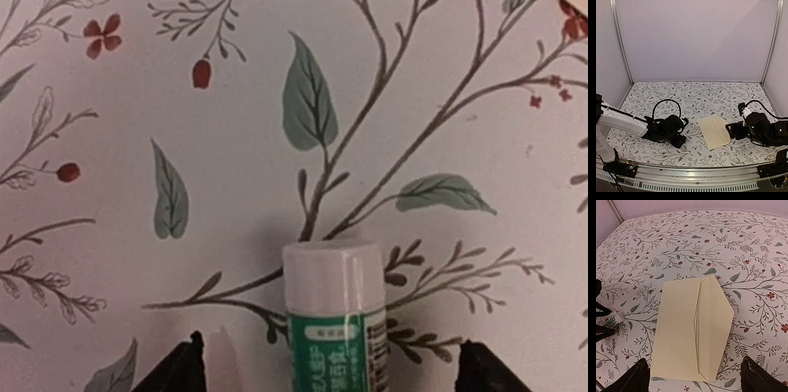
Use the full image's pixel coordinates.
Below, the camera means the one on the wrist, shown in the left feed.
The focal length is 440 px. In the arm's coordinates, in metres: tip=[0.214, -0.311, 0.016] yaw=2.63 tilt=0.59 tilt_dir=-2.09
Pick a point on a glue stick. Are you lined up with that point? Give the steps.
Glue stick: pixel (334, 324)
Spot straight below the gripper: (331, 366)
Offset right in the image ~ 0.000 m
Offset up in the image ~ 0.013 m
Image right, in the arm's axes = (cos(yaw), sin(yaw)) = (cos(2.63), sin(2.63)) = (-0.872, 0.490)
Image up, in the arm's axes = (-sin(yaw), cos(yaw)) = (-0.490, -0.872)
Move = offset right * image right + offset up * image up = 0.000 * (-0.872, 0.490) + 0.013 * (-0.490, -0.872) = (-0.006, -0.011) m
New position = tip + move = (0.214, -0.311) + (-0.006, -0.011) = (0.208, -0.322) m
Distance to move = sqrt((-0.006)**2 + (-0.011)**2) = 0.013 m
Lined up (within 0.02 m)? 0.013 < 0.02, so yes
